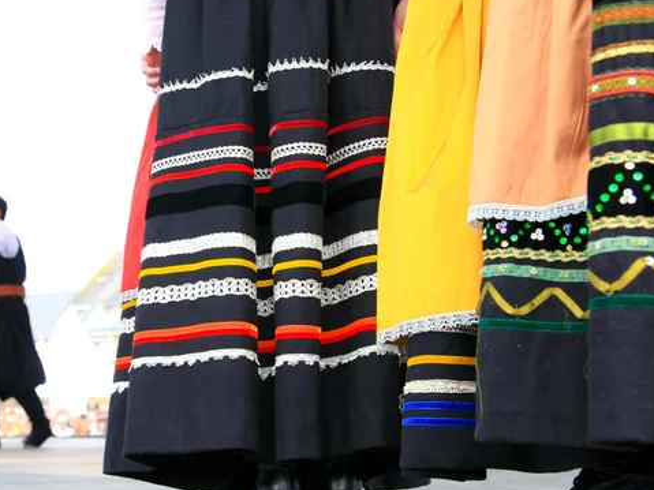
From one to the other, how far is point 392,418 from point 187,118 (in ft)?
2.21

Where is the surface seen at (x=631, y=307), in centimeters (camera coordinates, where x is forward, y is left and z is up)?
(174, -37, -8)

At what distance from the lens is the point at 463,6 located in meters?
2.30

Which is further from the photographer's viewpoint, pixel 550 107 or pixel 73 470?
pixel 73 470

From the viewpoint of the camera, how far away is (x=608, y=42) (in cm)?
188

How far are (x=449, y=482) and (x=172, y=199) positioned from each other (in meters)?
2.27

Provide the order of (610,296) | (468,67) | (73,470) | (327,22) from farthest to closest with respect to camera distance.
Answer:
(73,470) → (327,22) → (468,67) → (610,296)

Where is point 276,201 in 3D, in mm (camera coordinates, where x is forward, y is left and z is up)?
(2577, 91, 79)

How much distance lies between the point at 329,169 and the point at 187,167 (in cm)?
27

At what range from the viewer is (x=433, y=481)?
4.76 meters

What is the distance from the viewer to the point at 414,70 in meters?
2.31

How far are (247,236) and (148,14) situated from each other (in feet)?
2.01

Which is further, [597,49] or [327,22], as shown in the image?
[327,22]

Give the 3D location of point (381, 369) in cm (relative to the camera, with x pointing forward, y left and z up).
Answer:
(249, -10, -22)

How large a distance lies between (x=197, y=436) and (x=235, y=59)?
2.31 ft

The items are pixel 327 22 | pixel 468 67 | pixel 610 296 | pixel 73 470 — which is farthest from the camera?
pixel 73 470

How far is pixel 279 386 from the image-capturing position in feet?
8.06

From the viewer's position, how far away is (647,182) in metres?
1.81

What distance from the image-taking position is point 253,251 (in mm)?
2548

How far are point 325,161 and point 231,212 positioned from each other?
0.67ft

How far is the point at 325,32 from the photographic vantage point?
8.74ft

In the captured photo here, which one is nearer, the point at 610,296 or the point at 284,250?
the point at 610,296

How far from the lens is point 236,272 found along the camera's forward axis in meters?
2.50
